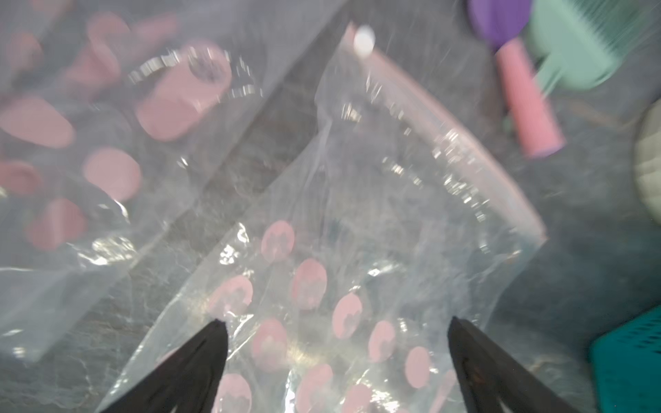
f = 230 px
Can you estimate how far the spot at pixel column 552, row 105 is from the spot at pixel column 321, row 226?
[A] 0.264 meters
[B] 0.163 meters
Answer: [A] 0.264 meters
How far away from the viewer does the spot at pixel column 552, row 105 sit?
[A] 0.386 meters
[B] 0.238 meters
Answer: [B] 0.238 meters
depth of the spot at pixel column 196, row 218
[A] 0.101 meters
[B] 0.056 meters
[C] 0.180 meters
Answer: [C] 0.180 meters
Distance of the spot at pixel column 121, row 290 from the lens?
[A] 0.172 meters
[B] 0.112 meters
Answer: [A] 0.172 meters
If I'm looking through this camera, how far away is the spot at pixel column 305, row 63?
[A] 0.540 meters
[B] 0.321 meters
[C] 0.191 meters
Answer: [C] 0.191 meters
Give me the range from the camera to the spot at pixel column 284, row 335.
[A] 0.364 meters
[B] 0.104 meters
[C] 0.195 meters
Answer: [C] 0.195 meters
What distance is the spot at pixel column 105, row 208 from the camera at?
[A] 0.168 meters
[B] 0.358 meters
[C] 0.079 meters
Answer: [A] 0.168 meters
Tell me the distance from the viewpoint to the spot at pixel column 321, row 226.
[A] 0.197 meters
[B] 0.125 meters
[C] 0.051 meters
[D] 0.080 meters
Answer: [A] 0.197 meters
